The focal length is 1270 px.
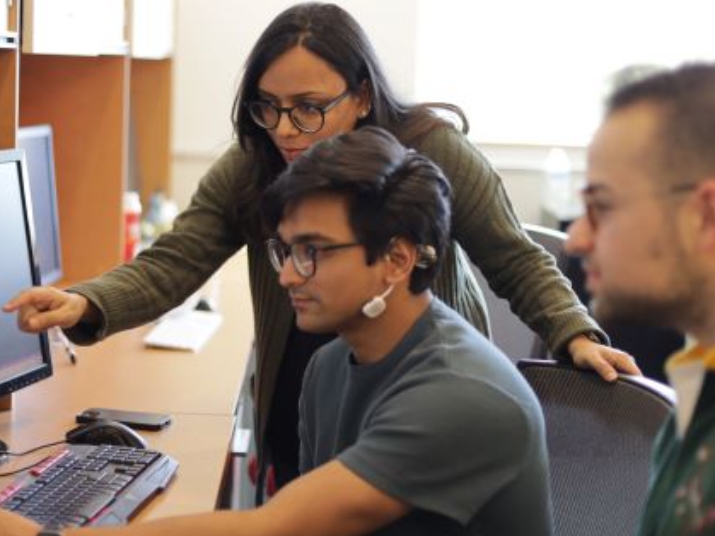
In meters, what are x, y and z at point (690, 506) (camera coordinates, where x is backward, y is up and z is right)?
(-1.03, -0.19, 0.27)

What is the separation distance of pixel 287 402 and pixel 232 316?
3.38 feet

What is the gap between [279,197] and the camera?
1.60 meters

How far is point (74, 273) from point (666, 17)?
2.75m

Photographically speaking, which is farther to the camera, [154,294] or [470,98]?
[470,98]

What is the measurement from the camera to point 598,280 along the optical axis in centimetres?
114

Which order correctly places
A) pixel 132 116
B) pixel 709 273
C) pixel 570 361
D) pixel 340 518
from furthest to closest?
pixel 132 116, pixel 570 361, pixel 340 518, pixel 709 273

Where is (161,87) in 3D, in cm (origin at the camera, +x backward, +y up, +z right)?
(-445, 63, -69)

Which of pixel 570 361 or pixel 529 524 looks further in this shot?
pixel 570 361

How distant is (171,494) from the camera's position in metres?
1.74

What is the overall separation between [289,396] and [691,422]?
114cm

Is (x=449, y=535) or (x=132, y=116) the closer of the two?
(x=449, y=535)

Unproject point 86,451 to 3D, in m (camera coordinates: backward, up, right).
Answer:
(-1.85, -0.27, -0.40)

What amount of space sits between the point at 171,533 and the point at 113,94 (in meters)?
1.97

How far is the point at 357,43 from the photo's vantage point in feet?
6.57

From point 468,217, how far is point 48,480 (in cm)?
78

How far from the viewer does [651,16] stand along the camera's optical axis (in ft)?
16.2

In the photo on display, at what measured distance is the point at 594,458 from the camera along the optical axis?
1.66 metres

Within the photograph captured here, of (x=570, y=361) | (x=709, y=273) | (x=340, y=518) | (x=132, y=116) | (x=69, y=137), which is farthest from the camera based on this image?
(x=132, y=116)

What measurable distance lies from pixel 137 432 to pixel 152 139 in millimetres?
2551

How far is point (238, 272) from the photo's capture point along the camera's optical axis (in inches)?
152

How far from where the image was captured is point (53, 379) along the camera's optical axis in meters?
2.42

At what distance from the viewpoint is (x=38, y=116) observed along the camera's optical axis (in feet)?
10.5
